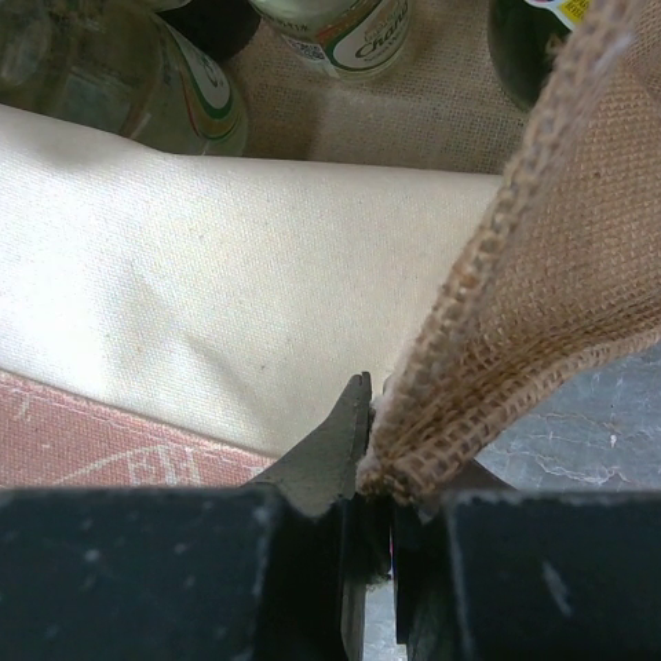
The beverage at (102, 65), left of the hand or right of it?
To center on the beverage at (102, 65), the arm must translate left.

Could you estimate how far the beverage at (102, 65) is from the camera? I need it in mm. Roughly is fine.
The camera sees the beverage at (102, 65) at a depth of 180 millimetres.

